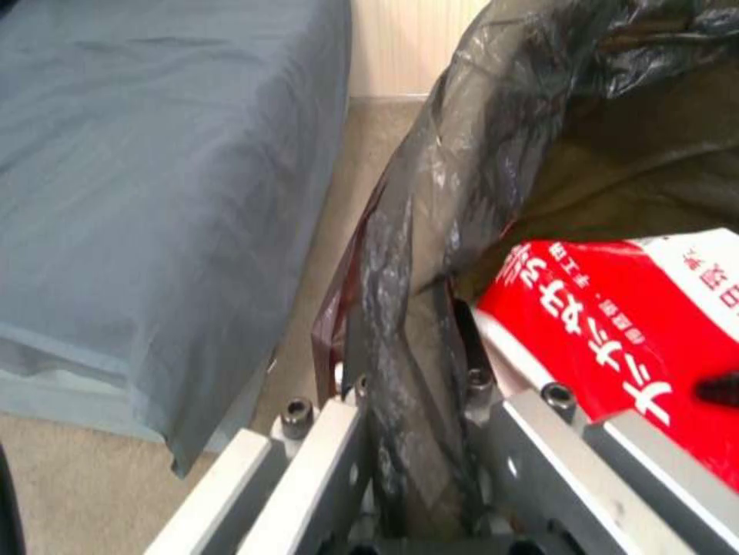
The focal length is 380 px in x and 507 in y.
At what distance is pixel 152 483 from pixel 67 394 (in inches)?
5.89

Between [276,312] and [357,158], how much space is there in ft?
1.695

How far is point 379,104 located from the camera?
106.1 cm

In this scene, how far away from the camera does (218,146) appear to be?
42.3 centimetres

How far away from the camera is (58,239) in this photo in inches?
14.10

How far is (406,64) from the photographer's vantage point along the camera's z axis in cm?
96.6

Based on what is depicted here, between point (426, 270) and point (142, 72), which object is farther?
point (142, 72)

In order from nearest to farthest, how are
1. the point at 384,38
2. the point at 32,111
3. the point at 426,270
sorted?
the point at 426,270
the point at 32,111
the point at 384,38

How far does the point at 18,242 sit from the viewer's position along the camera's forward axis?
361 millimetres

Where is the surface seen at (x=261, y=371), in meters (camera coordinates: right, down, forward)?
(-0.170, 0.107, 0.593)

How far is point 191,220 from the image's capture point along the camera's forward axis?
368 millimetres

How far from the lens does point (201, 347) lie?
1.157ft

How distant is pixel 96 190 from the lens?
1.294 feet

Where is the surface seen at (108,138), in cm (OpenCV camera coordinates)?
(-31.7, -13.1, 45.1)

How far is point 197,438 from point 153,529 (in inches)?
9.27

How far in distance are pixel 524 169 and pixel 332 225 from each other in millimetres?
709

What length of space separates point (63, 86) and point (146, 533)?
49.7 centimetres

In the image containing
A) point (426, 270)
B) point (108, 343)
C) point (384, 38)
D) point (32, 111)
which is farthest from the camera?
point (384, 38)

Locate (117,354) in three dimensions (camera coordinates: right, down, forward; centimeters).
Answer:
(-20.2, 4.4, 29.9)

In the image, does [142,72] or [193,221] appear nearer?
[193,221]

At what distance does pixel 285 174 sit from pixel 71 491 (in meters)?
0.484

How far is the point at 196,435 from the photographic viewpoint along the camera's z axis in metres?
0.377

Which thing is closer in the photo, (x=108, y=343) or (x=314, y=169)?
(x=108, y=343)
